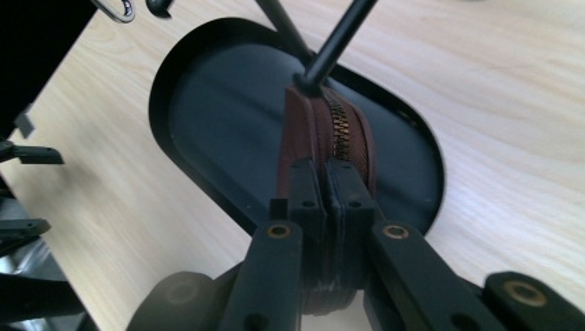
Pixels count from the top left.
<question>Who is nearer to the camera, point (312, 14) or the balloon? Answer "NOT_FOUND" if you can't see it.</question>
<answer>NOT_FOUND</answer>
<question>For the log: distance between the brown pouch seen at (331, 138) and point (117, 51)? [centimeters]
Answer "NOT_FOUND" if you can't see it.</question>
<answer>My estimate is 37.5 cm.</answer>
